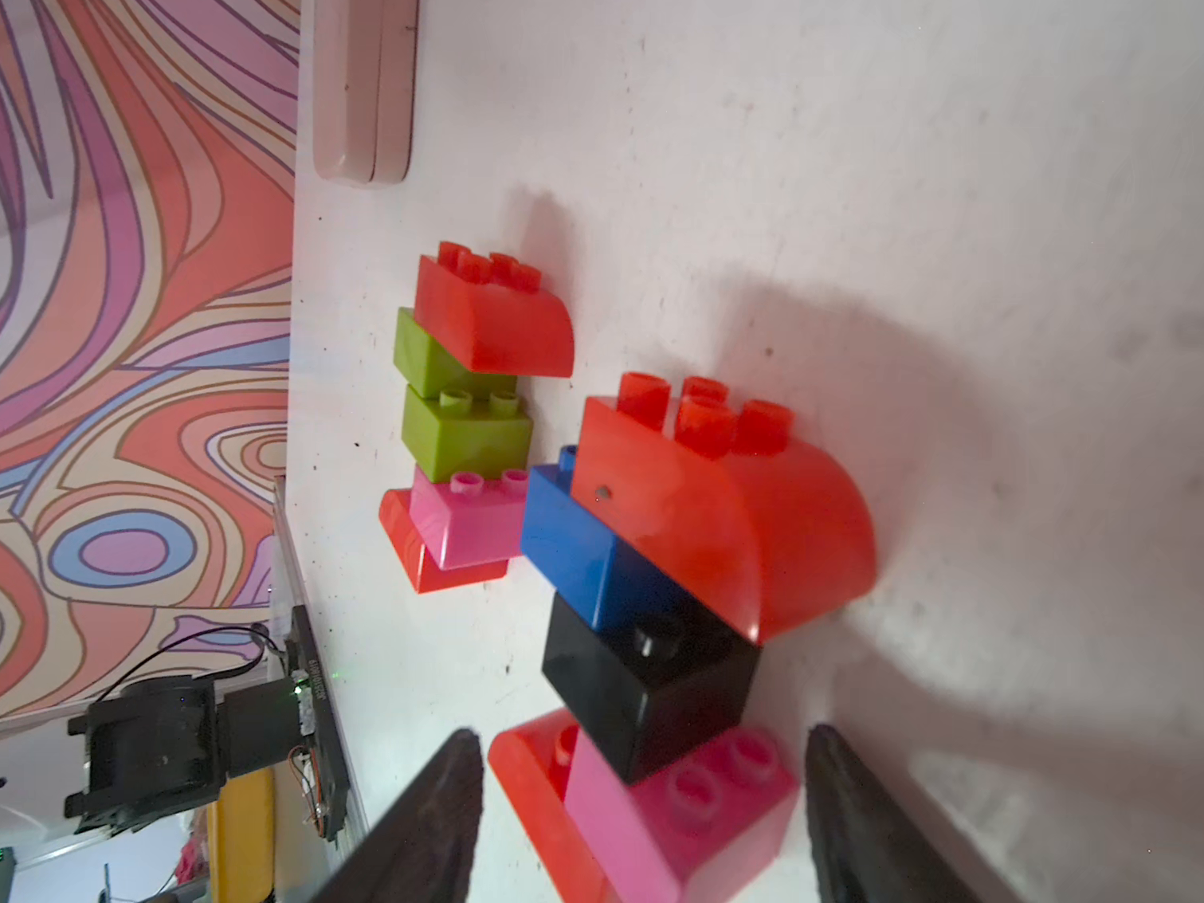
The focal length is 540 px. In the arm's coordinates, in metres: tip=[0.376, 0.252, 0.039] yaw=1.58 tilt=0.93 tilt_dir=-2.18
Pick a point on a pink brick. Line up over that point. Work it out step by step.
Pink brick: at (676, 811)
Spot straight below the gripper: (656, 753)
Error right in the picture ≈ 0.004 m
Error up in the picture ≈ -0.008 m
Picture right, in the arm's axes = (cos(yaw), sin(yaw)) = (cos(1.58), sin(1.58)) = (-0.009, 1.000)
Picture up, in the arm's axes = (-sin(yaw), cos(yaw)) = (-1.000, -0.009)
Move = error right × picture right + error up × picture up = 0.004 × (-0.009, 1.000) + (-0.008) × (-1.000, -0.009) = (0.008, 0.004) m
Goal = tip + move = (0.376, 0.252) + (0.008, 0.004) = (0.384, 0.256) m
Distance to move = √(0.008² + 0.004²) = 0.009 m
Lined up before the move (within 0.02 m)? 0.009 < 0.02, so yes
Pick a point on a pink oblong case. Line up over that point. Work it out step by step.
Pink oblong case: at (361, 81)
Spot straight below the gripper: (656, 753)
Error right in the picture ≈ -0.199 m
Error up in the picture ≈ 0.212 m
Picture right, in the arm's axes = (cos(yaw), sin(yaw)) = (cos(1.58), sin(1.58)) = (-0.009, 1.000)
Picture up, in the arm's axes = (-sin(yaw), cos(yaw)) = (-1.000, -0.009)
Move = error right × picture right + error up × picture up = -0.199 × (-0.009, 1.000) + 0.212 × (-1.000, -0.009) = (-0.210, -0.201) m
Goal = tip + move = (0.376, 0.252) + (-0.210, -0.201) = (0.166, 0.051) m
Distance to move = √((-0.210)² + (-0.201)²) = 0.291 m
Lined up before the move (within 0.02 m)? 0.291 ≥ 0.02, so no
